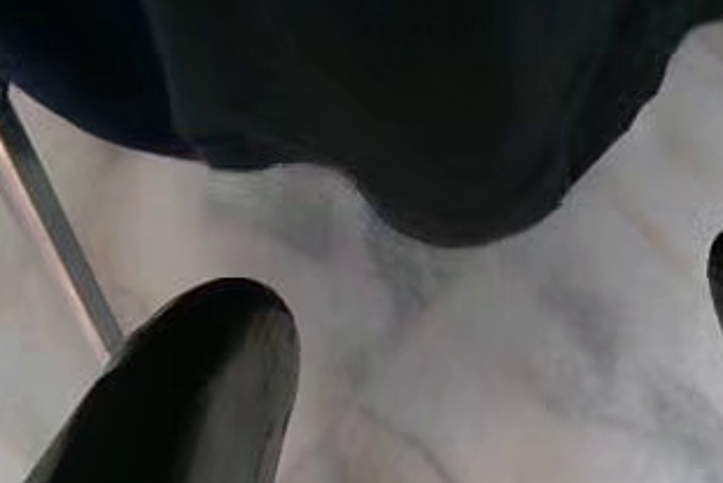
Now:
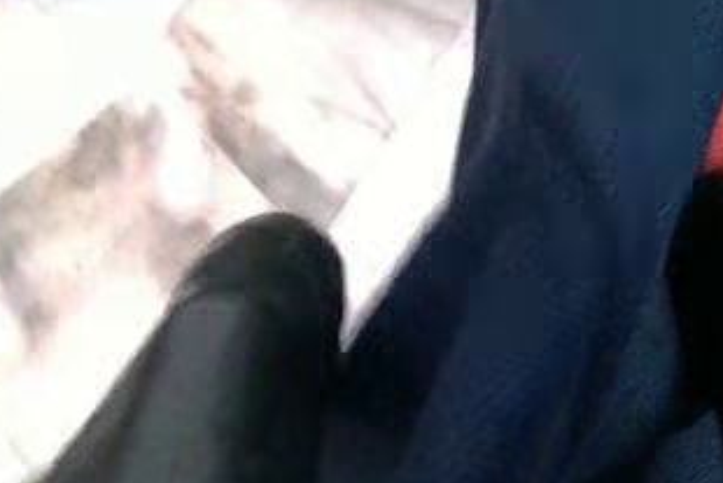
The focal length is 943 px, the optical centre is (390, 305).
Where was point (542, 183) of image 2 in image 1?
moved
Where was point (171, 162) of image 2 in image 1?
out of view
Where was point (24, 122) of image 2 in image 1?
out of view
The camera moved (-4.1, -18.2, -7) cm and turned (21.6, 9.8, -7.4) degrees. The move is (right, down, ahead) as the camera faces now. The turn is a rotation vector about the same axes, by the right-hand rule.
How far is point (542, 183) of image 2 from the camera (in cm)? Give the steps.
In image 1: it moved, so can't triangulate
Depth by eye ~ 7.6 cm
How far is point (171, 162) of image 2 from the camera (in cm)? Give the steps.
In image 1: out of view, so can't triangulate
Depth by eye ~ 98.6 cm
